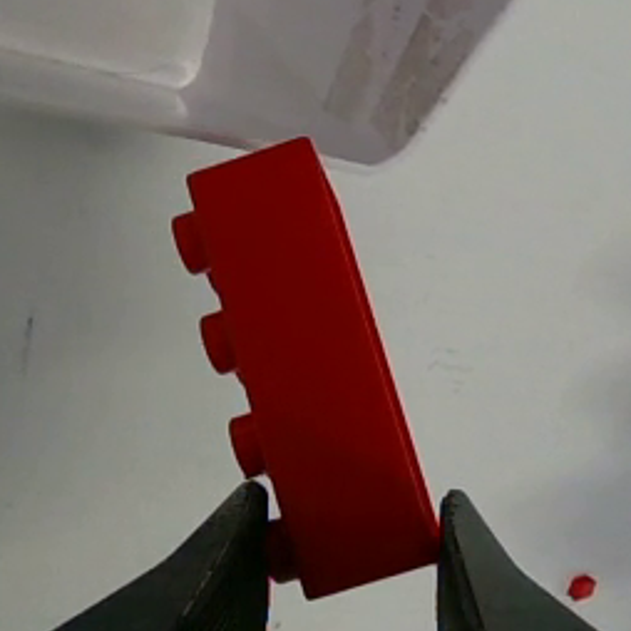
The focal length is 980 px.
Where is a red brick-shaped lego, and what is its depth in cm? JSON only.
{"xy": [291, 329], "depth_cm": 13.5}
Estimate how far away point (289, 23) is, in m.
0.216
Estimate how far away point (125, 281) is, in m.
0.248
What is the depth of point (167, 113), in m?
0.224
